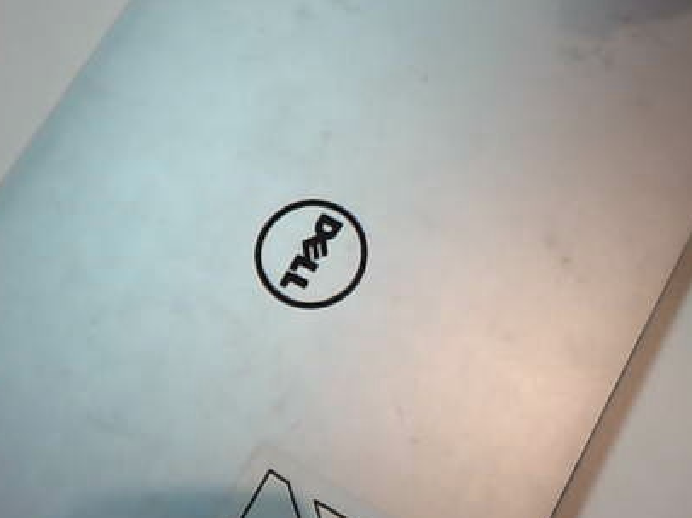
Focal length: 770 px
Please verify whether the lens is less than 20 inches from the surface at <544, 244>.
yep

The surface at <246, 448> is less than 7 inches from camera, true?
nope

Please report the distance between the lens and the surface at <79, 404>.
10.5 inches

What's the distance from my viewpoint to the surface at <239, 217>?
11.0 inches

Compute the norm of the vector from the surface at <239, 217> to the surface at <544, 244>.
4.3 inches

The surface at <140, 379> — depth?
10.5 inches

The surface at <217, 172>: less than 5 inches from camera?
nope

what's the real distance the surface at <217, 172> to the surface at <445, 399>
4.6 inches

